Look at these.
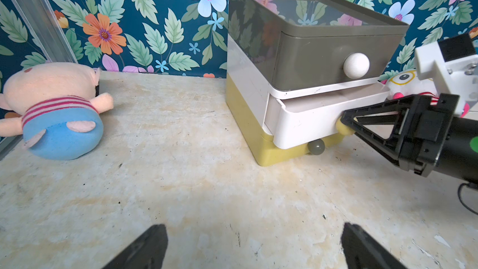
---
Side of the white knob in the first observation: right.
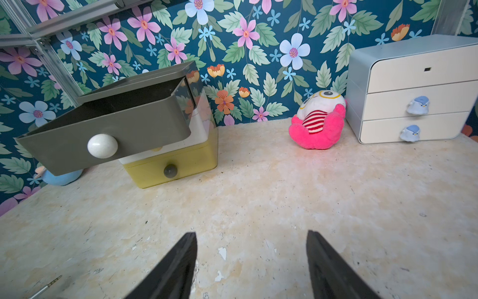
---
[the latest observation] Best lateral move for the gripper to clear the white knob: right.
